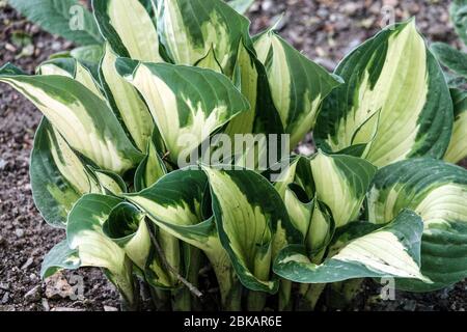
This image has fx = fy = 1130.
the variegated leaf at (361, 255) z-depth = 81.3 centimetres
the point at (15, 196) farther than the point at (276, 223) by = 20.5 centimetres
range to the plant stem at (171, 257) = 90.3 centimetres
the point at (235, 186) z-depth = 83.6 centimetres
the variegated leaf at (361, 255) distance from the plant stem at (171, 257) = 16.8 centimetres
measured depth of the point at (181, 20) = 89.8 centimetres
